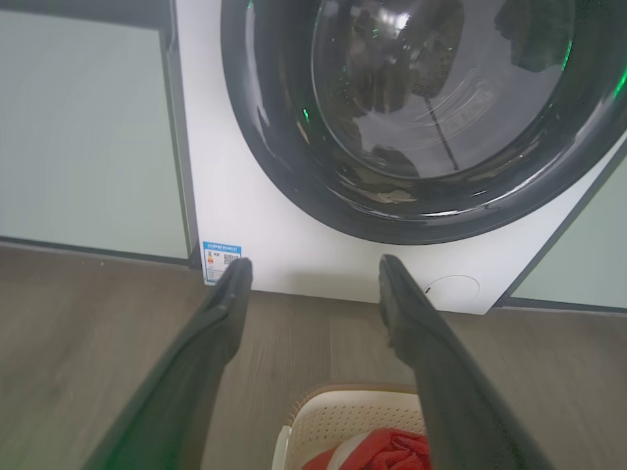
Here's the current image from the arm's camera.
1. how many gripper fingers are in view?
two
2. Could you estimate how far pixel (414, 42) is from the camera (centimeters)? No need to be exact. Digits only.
37
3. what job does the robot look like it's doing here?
probably handling laundry
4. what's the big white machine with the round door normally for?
washing or drying clothes
